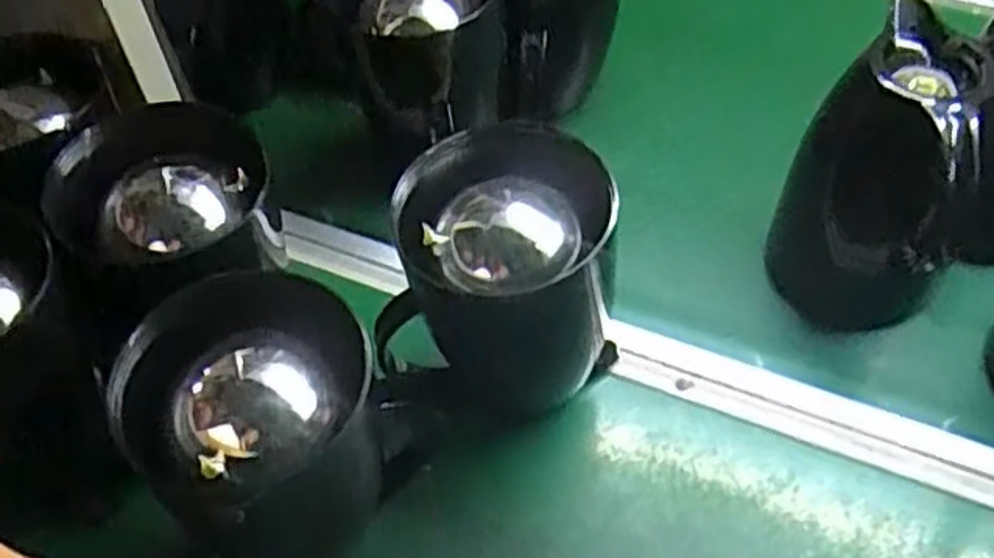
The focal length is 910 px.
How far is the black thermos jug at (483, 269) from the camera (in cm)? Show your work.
Endpoints: (514, 119), (512, 418)
True span ≈ 19.2 cm
Span in the image = sqrt((514 - 512)^2 + (418 - 119)^2) = 299 px
Depth = focal length * true span / span in the image = 910 * 19.2 / 299 = 58.4 cm
